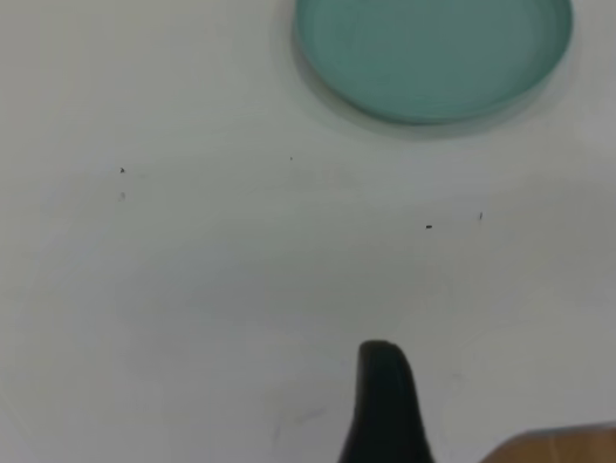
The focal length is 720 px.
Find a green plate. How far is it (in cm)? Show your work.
Position in the image: (424, 29)
Endpoints: (296, 31), (570, 31)
Apparent size = 570 − 296 = 274 px
Real size ≈ 19.6 cm
Depth = focal length × real size / apparent size = 720 × 19.6 / 274 = 51.5 cm
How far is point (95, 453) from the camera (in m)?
0.42
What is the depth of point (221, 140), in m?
0.51
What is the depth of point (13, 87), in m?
0.54
